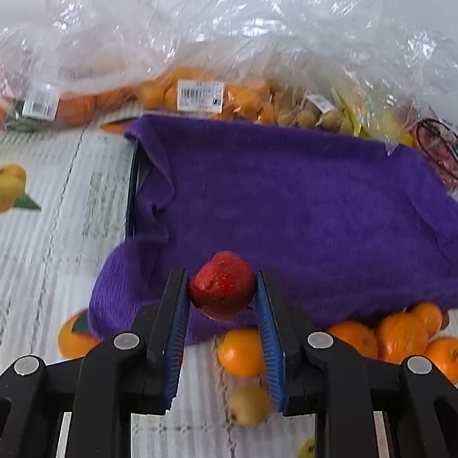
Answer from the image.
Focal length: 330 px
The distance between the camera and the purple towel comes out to 0.297 m.
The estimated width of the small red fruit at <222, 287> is 0.020 m.
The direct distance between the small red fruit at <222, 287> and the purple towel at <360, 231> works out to 0.232 m.
